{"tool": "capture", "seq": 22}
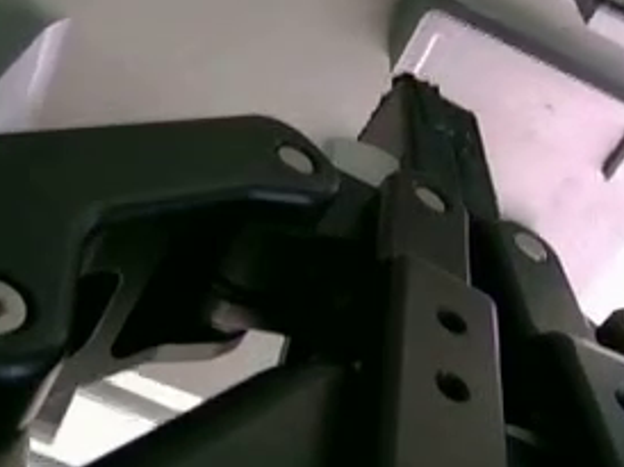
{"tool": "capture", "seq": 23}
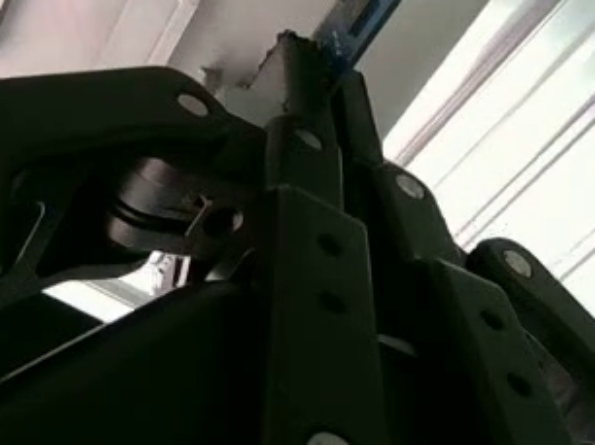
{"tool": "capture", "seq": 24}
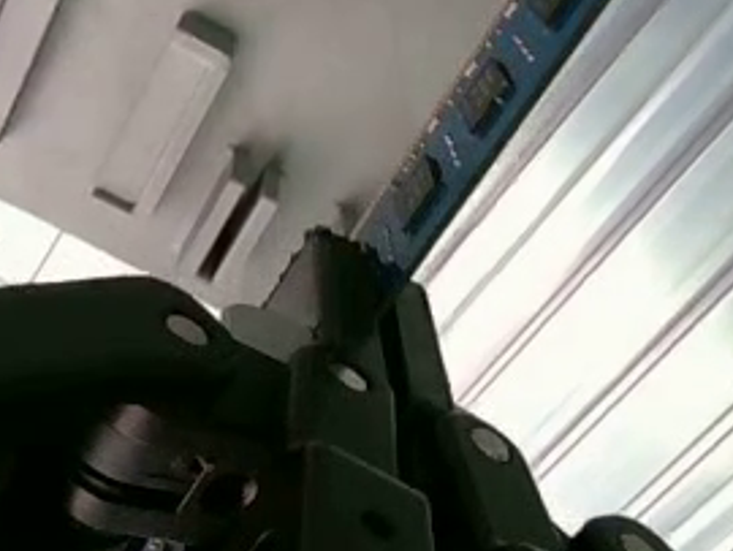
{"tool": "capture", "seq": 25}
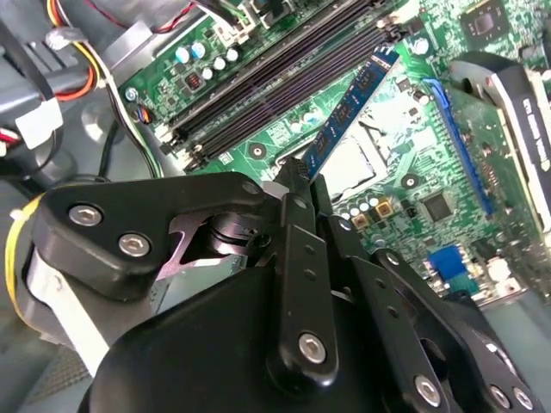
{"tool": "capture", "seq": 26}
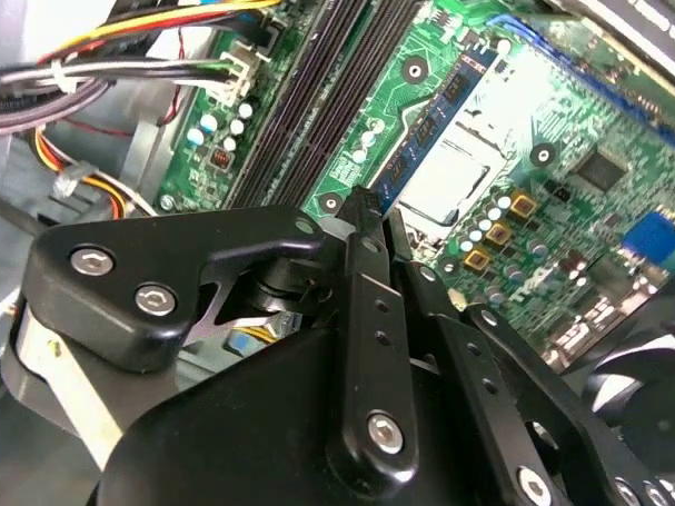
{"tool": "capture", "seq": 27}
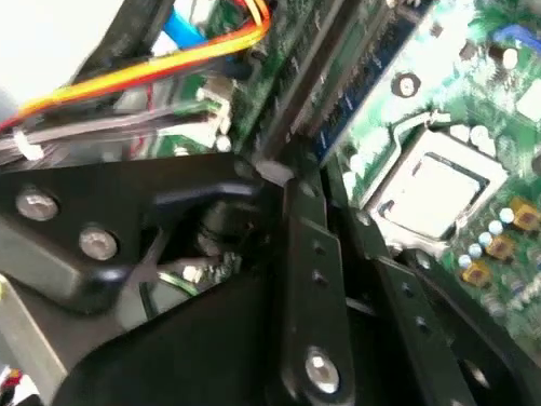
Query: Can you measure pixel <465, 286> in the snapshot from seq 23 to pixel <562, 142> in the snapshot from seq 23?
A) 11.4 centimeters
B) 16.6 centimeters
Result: B
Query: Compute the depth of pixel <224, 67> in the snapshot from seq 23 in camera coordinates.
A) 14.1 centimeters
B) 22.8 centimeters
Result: B
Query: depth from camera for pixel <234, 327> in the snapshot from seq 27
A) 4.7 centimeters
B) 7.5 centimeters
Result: B
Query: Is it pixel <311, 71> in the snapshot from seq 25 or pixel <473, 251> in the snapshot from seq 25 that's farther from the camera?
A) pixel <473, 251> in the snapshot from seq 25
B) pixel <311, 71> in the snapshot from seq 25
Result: A
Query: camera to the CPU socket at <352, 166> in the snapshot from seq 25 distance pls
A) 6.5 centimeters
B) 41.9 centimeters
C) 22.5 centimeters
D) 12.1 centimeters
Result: C
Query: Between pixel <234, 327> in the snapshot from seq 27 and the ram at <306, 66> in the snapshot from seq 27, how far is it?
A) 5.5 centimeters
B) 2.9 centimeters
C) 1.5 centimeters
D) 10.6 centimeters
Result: D
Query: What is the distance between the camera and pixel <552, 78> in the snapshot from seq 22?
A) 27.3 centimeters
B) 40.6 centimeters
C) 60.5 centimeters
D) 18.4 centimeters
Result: D
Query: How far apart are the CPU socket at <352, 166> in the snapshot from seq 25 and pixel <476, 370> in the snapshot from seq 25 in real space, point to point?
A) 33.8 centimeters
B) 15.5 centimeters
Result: B
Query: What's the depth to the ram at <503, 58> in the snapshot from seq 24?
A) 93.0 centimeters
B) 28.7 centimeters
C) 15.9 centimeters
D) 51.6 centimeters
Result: C
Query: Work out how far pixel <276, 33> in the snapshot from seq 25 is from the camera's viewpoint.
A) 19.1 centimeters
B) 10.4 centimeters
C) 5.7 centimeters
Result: A
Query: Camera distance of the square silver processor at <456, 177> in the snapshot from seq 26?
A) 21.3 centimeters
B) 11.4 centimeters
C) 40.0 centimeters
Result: A
